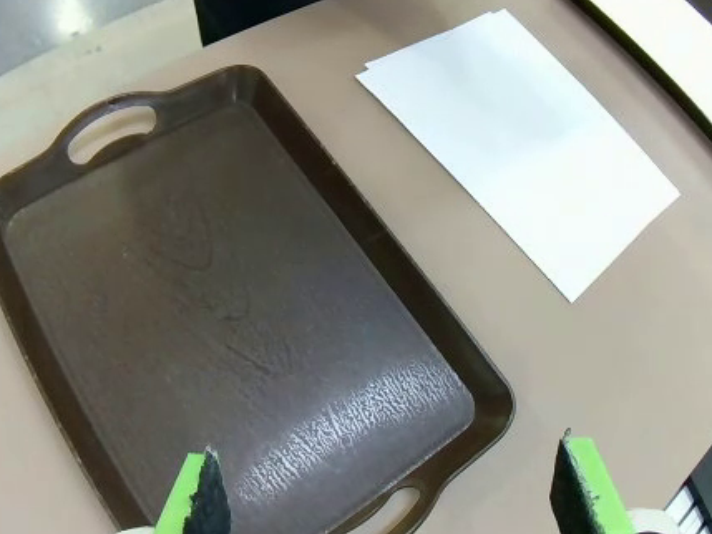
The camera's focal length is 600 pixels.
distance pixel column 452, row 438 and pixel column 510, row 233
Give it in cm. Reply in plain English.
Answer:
That's roughly 19.5 centimeters.
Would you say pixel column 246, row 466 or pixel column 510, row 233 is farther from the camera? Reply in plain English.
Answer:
It's pixel column 510, row 233.
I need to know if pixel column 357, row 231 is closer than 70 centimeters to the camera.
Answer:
yes
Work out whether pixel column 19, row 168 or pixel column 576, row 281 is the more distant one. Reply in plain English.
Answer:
It would be pixel column 576, row 281.
